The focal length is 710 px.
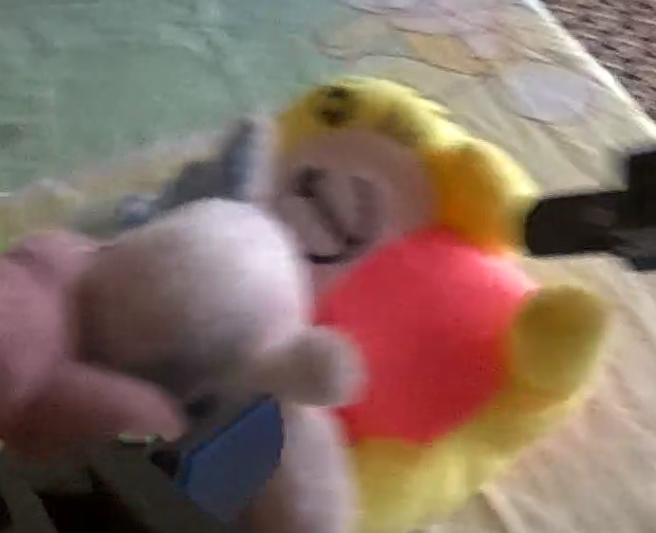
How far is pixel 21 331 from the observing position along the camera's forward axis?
0.201 meters

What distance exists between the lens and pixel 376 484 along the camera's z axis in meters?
0.230

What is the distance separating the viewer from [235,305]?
0.714 ft

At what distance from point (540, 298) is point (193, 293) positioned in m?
0.114

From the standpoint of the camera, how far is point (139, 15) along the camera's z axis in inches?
19.20

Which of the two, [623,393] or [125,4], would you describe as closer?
[623,393]

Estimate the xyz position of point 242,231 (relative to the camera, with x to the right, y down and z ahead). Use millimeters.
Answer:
(-28, -11, 230)

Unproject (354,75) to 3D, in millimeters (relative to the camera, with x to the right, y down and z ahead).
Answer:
(14, -121, 437)

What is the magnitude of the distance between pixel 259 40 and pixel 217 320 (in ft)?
0.992

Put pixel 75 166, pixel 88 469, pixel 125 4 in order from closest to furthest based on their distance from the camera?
1. pixel 88 469
2. pixel 75 166
3. pixel 125 4

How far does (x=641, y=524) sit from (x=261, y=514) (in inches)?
6.47

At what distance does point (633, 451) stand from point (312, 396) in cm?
16.1

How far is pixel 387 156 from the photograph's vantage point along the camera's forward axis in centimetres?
27.6

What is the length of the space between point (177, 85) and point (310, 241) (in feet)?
0.702

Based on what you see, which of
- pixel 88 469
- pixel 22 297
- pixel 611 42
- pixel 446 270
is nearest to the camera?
pixel 88 469

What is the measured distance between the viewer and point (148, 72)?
1.462 ft

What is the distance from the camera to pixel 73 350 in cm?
21.1

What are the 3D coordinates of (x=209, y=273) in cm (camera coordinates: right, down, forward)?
(-3.7, 0.2, 21.7)

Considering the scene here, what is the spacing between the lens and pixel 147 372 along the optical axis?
0.207 metres

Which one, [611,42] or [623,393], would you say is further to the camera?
[611,42]

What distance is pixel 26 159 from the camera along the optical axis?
0.399 meters

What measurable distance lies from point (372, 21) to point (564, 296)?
12.30 inches
